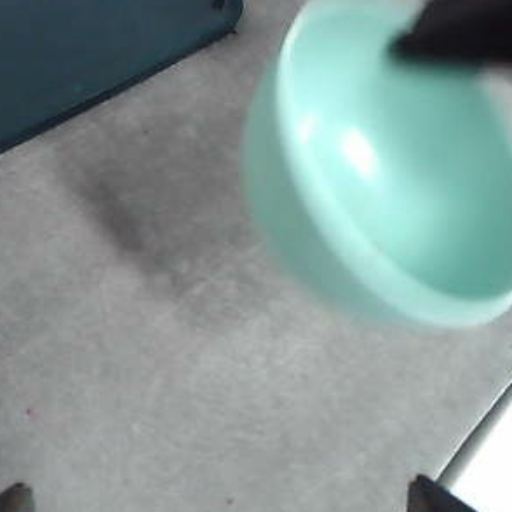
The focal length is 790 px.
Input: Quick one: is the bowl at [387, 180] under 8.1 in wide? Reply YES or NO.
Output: YES.
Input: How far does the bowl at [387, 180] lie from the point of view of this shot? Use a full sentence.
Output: The distance between the lens and the bowl at [387, 180] is 33.4 cm.
